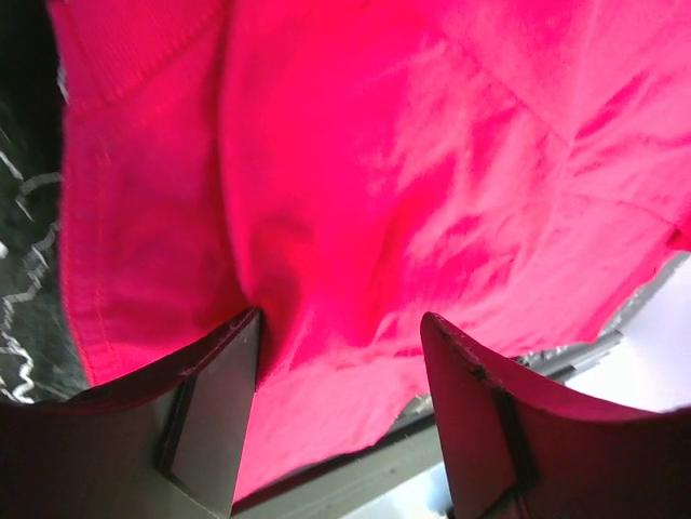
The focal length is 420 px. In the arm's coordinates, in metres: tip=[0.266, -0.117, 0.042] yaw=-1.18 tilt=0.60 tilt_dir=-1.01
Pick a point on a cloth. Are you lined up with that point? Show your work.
Cloth: at (351, 168)
Where the gripper would land if lowered straight down: (326, 300)
Gap right in the picture: about 0.019 m
Gap up in the picture: about 0.042 m
Picture right, in the arm's axes = (cos(yaw), sin(yaw)) = (cos(-1.18), sin(-1.18)) = (0.381, -0.925)
Picture up, in the arm's axes = (-sin(yaw), cos(yaw)) = (0.925, 0.381)
Move = gap right * picture right + gap up * picture up = 0.019 * (0.381, -0.925) + 0.042 * (0.925, 0.381) = (0.046, -0.002) m
Goal = tip + move = (0.266, -0.117) + (0.046, -0.002) = (0.312, -0.119) m
Distance to move = sqrt(0.046^2 + (-0.002)^2) = 0.046 m
Lined up (within 0.02 m)? 0.046 >= 0.02, so no
